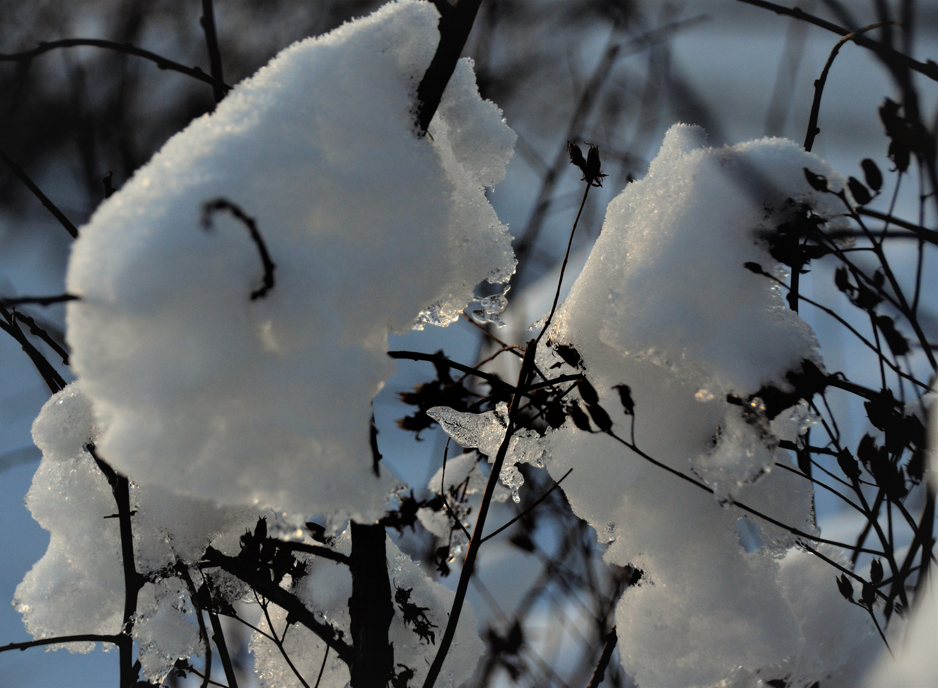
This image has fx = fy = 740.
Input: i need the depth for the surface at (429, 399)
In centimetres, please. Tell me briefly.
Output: Roughly 24.6 cm from the viewpoint.
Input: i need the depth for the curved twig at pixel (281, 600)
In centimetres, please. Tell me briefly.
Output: Roughly 25.8 cm from the viewpoint.
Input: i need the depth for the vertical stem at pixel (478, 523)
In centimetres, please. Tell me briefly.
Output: Roughly 21.5 cm from the viewpoint.
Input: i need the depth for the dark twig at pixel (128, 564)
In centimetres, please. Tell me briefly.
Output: Roughly 25.8 cm from the viewpoint.
